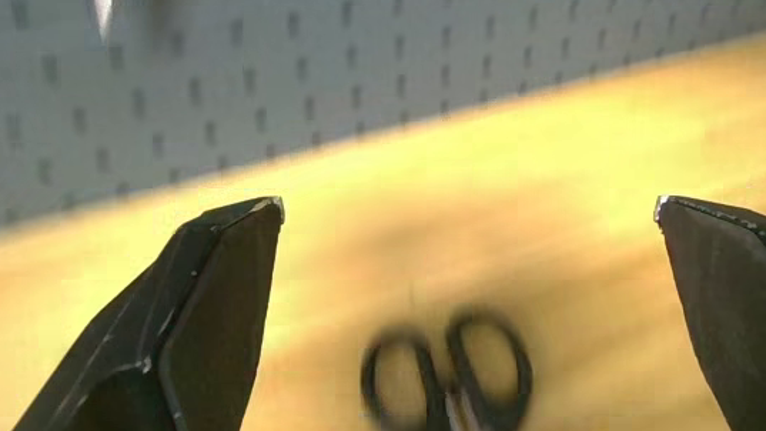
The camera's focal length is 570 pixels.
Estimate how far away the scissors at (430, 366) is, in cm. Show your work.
Physical size ≈ 6.0 cm
Edge pixels: (382, 333), (518, 426)
Size in the image = √((518 − 382)² + (426 − 333)²) = 165 px
Depth = focal length × physical size / size in the image = 570 × 6.0 / 165 = 20.7 cm
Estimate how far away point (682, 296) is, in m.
0.099
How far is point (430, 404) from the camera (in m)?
0.200
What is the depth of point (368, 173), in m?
0.275
